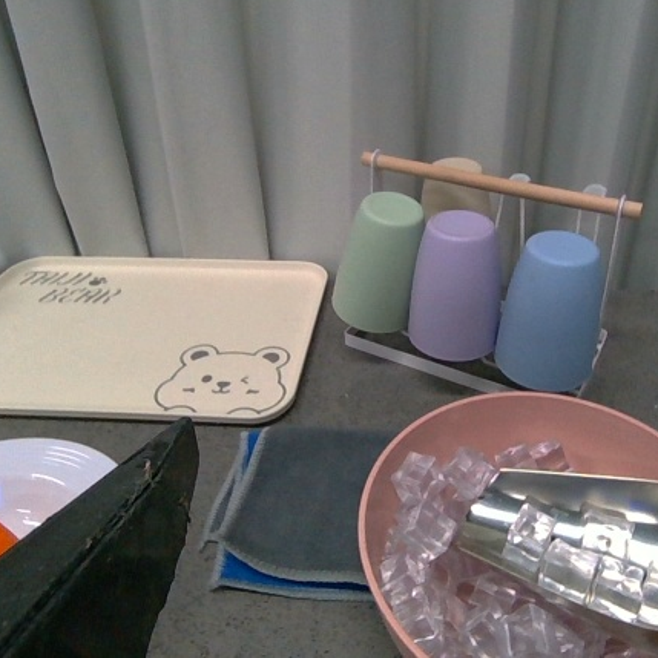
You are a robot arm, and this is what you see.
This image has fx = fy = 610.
Side of the plate at (19, 480) with respect to the end effector: left or right? Answer in a sentence. In this image, the plate at (19, 480) sits on the gripper's left.
After a 4 in push forward along its pointing axis, is the end effector still shy of the plate at (19, 480)? Reply YES or NO. YES.
In the picture from the camera on the wrist, what's the up/down difference between the plate at (19, 480) and the gripper's direction line, in inches? Answer in a sentence. In the gripper frame, the vertical correction needed to align with the plate at (19, 480) is 10.1 in down.
